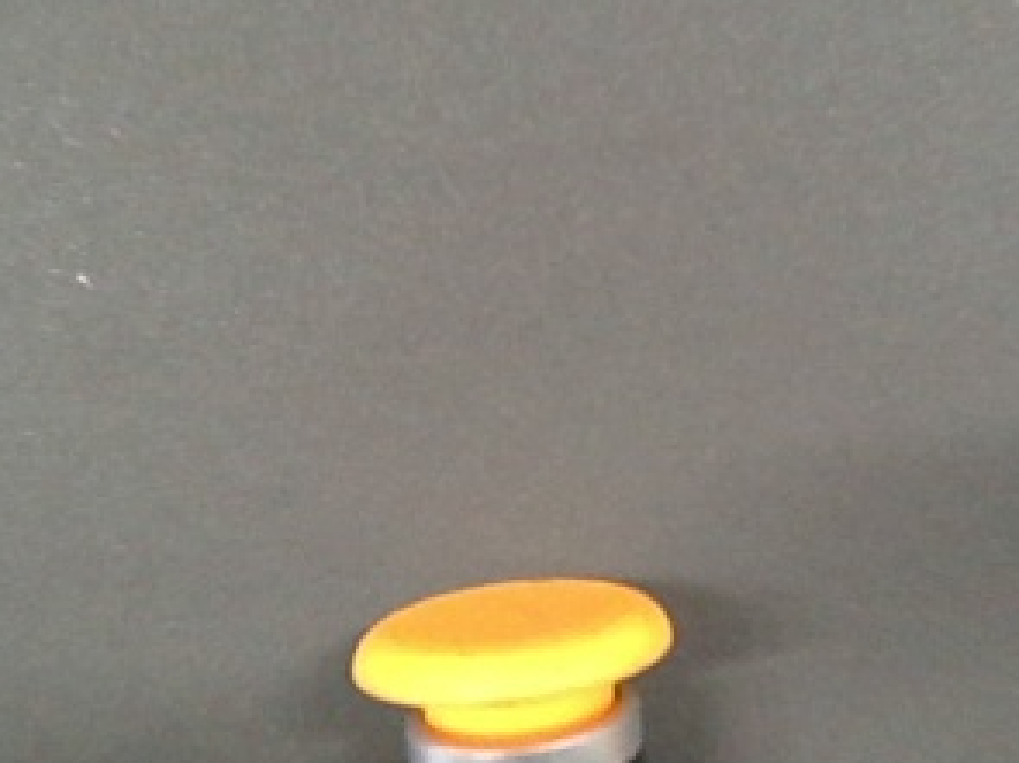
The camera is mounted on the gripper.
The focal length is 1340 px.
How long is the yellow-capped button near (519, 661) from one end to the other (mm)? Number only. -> 37
